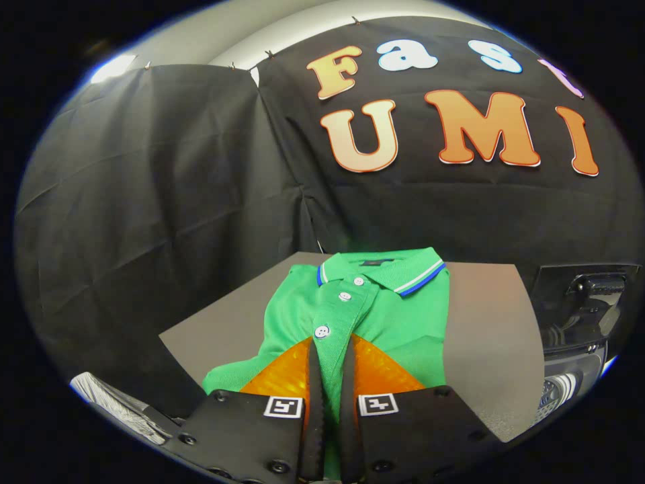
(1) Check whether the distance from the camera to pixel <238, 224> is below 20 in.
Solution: Nope.
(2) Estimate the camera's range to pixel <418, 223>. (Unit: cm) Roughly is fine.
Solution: 85 cm.
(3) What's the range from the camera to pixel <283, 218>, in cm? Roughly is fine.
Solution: 110 cm.
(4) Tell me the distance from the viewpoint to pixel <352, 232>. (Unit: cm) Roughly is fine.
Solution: 111 cm.
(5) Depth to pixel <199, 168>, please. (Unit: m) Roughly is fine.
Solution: 0.80 m.
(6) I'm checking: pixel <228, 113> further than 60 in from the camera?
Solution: Nope.
